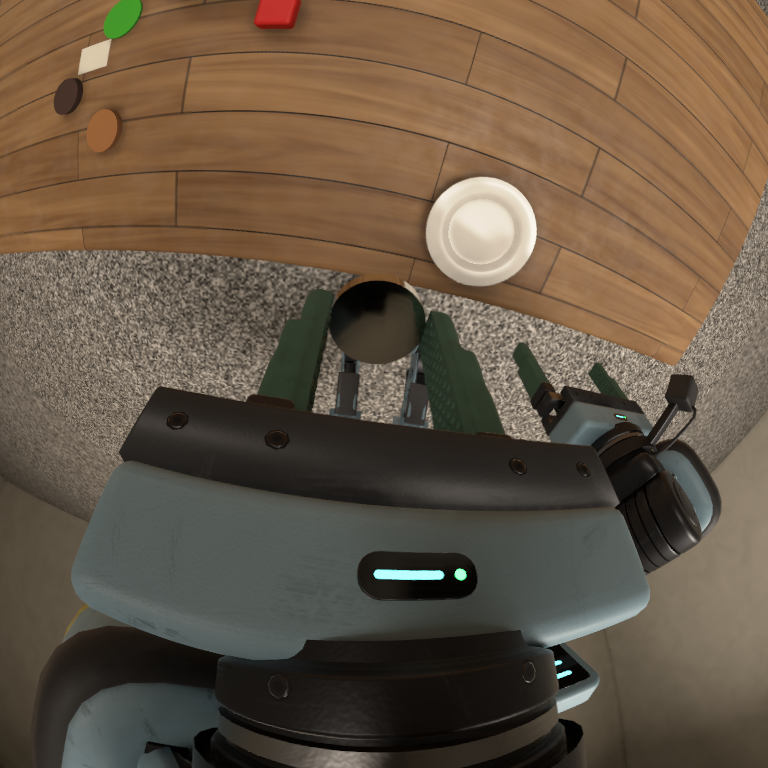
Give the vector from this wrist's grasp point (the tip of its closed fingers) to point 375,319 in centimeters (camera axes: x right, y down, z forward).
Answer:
(-0.1, 0.1, -0.3)

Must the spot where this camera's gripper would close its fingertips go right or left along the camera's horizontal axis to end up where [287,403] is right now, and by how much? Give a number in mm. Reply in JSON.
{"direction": "left", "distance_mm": 21}

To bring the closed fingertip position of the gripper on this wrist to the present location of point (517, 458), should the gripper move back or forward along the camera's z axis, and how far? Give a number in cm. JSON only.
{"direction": "back", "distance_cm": 8.1}

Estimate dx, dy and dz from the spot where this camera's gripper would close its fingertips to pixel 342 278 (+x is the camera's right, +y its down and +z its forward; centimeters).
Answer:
(-17.3, -41.7, 120.7)

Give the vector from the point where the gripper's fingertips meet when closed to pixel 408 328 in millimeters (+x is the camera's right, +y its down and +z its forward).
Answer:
(14, 4, 0)

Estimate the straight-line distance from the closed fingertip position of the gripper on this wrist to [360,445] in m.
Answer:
0.096

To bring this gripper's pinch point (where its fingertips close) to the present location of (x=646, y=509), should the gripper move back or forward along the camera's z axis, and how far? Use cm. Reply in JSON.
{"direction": "forward", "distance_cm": 2.5}

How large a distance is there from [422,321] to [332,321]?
4.1cm

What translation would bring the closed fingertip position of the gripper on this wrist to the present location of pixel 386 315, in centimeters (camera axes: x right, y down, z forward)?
(0.4, -0.1, -0.4)

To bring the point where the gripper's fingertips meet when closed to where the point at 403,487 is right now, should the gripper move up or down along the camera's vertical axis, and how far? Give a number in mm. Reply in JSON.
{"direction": "down", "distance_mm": 48}

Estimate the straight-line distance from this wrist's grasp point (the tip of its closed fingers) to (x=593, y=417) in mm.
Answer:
205

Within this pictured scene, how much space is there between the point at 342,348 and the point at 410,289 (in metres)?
0.043

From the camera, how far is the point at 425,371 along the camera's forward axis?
13.8 cm

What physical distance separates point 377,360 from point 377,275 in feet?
0.138

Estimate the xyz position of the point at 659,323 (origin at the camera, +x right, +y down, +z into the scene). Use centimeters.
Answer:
(58.9, -12.9, 53.3)

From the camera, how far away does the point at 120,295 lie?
130.9cm

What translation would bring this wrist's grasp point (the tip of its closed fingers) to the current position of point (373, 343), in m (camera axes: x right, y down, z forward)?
(-0.002, 0.011, 0.005)

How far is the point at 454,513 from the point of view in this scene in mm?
55

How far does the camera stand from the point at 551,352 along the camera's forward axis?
1.626 meters

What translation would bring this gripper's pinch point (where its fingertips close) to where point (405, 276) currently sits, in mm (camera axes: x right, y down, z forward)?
(35, -134, 337)
